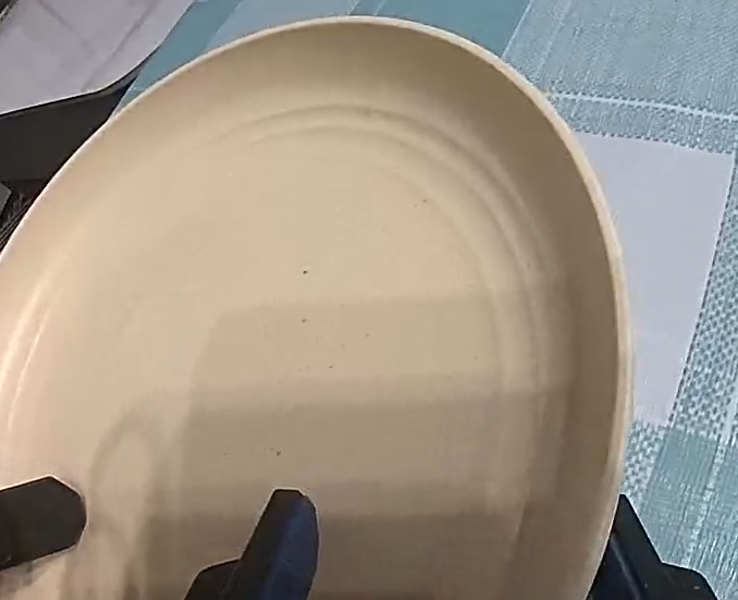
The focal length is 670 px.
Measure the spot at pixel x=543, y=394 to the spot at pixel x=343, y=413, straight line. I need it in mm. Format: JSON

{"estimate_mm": 43}

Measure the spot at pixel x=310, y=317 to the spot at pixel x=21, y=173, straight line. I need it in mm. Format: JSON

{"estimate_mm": 814}

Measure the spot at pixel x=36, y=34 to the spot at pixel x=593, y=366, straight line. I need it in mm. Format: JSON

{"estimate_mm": 846}

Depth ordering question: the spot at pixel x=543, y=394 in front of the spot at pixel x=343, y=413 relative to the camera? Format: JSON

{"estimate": true}

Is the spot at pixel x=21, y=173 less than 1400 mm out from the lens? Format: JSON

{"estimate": true}

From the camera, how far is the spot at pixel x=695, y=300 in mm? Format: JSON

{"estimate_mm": 134}

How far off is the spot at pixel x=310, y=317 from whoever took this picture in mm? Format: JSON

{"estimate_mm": 150}

